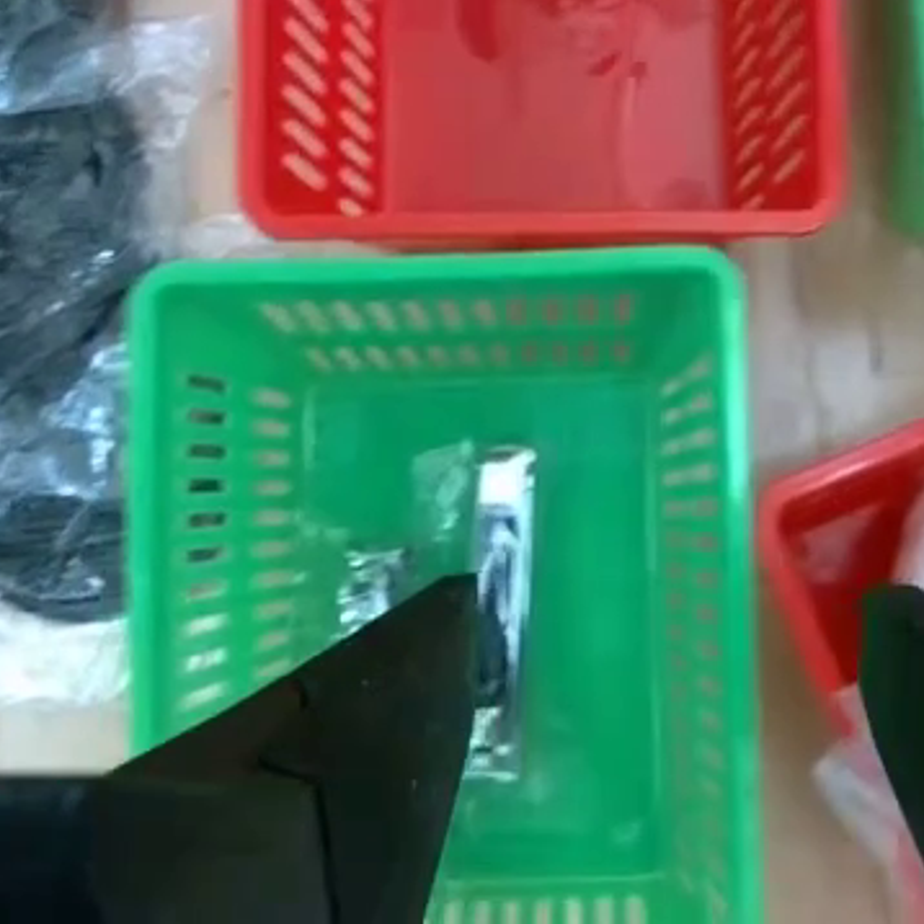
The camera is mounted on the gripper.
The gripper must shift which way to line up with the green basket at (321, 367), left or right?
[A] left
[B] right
[A]
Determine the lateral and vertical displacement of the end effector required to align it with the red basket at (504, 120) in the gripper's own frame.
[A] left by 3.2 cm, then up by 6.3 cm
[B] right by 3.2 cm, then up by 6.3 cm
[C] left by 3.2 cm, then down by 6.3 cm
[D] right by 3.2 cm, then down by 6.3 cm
[A]
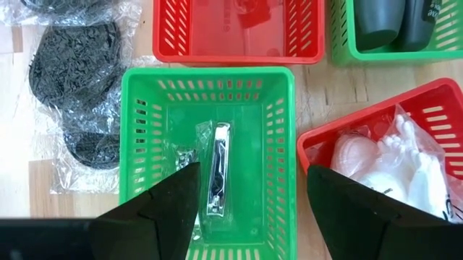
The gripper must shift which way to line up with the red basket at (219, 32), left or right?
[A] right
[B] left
[B]
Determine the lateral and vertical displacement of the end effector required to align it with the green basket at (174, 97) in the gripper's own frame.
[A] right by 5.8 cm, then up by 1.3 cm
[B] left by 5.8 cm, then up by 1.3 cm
[B]
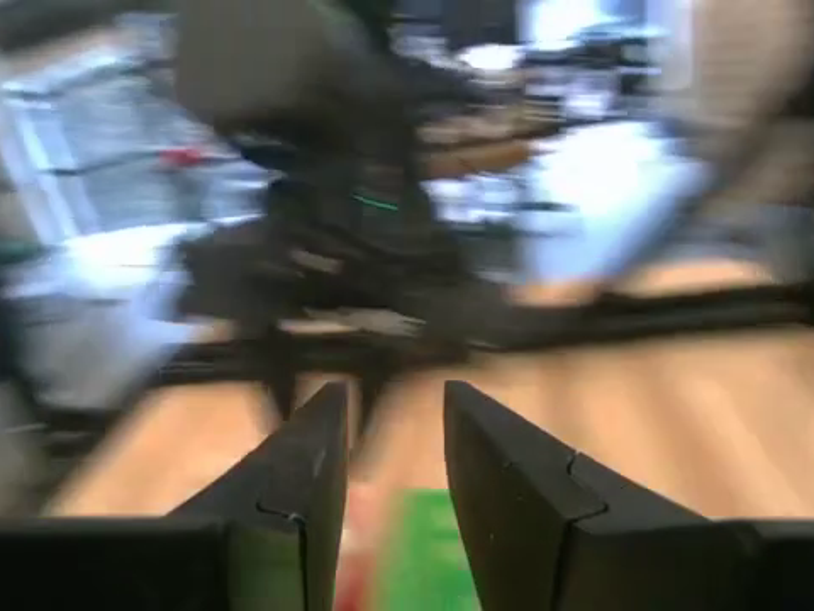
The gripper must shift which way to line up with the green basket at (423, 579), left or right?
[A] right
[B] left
[A]
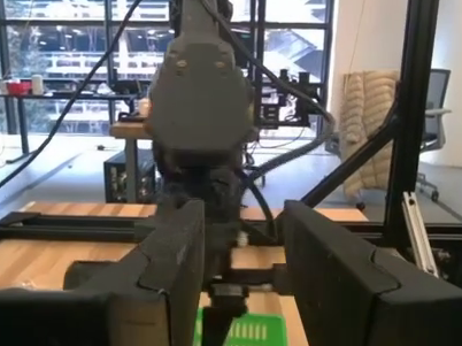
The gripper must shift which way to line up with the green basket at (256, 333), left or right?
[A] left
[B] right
[B]
